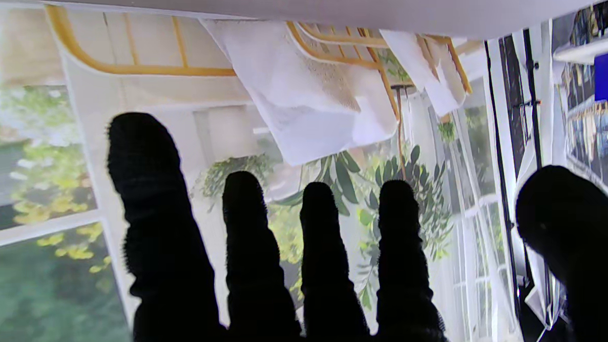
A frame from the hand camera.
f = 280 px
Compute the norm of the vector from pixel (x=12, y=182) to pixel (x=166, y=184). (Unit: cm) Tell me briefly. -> Pixel (x=12, y=182) and pixel (x=166, y=184) are 29.9 cm apart.
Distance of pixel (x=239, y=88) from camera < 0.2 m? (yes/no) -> no
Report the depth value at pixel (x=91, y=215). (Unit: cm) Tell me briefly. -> The range from the camera to pixel (x=91, y=215) is 29.6 cm.
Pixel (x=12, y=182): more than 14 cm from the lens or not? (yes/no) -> yes
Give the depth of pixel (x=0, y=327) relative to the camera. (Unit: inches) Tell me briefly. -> Pixel (x=0, y=327) sits 10.0 in from the camera.
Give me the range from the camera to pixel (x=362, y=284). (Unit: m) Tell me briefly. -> The depth of pixel (x=362, y=284) is 0.572 m.
